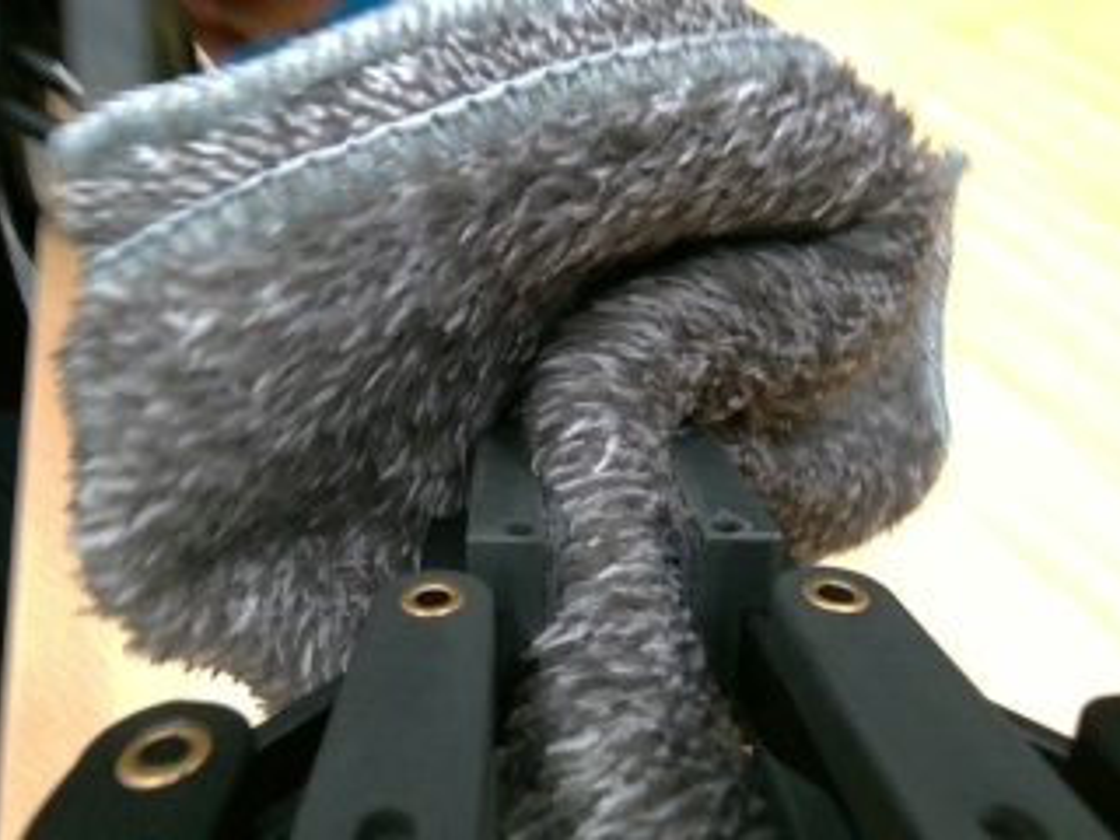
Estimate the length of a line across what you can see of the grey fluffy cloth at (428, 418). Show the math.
Actual span: about 11.2 cm
Edges: (75, 418), (943, 418)
Span in the image = 943 - 75 = 868 px
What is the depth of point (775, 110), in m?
0.084
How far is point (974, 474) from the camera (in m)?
0.194
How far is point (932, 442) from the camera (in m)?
0.110
